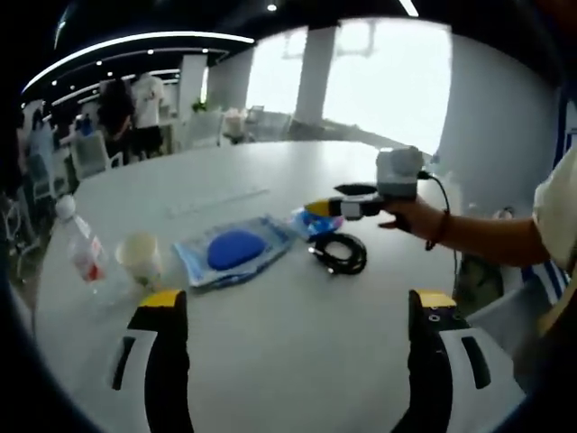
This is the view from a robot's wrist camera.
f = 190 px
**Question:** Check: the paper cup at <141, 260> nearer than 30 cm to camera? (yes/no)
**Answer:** Yes

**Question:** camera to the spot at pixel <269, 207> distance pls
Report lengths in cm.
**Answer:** It's roughly 48.0 cm from the lens.

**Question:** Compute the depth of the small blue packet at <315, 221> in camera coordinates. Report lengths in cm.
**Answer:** Roughly 41.1 cm from the viewpoint.

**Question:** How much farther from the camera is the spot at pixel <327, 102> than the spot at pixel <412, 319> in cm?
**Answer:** Something like 236.4 cm.

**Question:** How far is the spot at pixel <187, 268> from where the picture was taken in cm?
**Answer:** Close to 24.8 cm.

